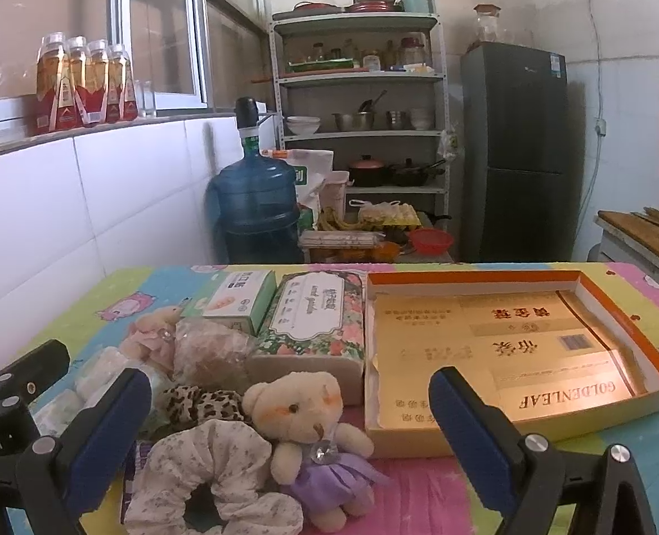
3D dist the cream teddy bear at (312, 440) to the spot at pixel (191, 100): 1211 mm
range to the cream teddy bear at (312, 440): 174 mm
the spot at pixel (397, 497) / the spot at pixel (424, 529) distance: 30 mm
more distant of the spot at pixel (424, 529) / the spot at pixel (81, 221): the spot at pixel (81, 221)
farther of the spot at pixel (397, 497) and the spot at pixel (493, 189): the spot at pixel (493, 189)
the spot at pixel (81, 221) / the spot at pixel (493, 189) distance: 1896 mm
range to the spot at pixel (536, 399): 235 mm
